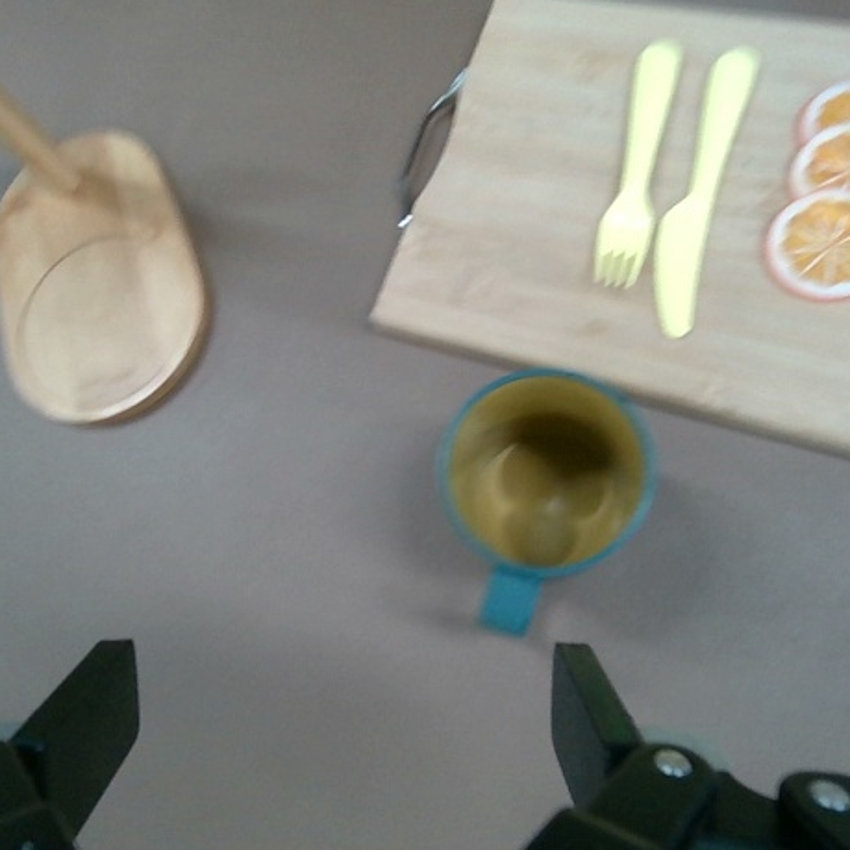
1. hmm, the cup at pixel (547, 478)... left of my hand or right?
Right
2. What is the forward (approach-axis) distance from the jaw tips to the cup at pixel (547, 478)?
7.7 in
